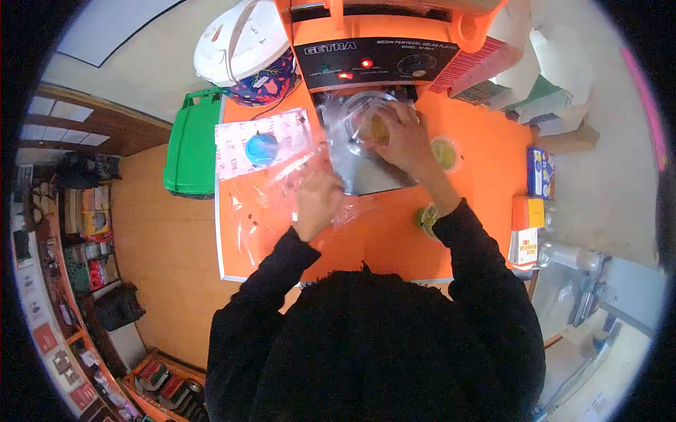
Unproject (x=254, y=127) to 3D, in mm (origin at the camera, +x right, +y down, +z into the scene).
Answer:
(-237, -249, 518)

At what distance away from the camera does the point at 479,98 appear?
0.467 meters

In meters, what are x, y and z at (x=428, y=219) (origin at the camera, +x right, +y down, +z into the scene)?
(0.194, 0.002, 0.458)

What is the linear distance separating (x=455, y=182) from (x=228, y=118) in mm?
701

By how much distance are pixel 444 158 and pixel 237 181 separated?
53.0 centimetres

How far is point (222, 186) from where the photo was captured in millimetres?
535

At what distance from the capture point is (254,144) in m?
0.528

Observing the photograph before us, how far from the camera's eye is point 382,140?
0.329m

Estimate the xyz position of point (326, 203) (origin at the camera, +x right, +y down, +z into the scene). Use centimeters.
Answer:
(-2.5, -2.5, 35.4)

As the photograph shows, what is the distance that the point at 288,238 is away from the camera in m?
0.395

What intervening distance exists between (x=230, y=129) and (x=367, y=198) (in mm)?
429

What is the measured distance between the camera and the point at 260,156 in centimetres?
53.2

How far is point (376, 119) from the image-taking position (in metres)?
0.329

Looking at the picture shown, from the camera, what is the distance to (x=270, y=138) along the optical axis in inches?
20.91

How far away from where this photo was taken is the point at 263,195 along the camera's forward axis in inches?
21.46
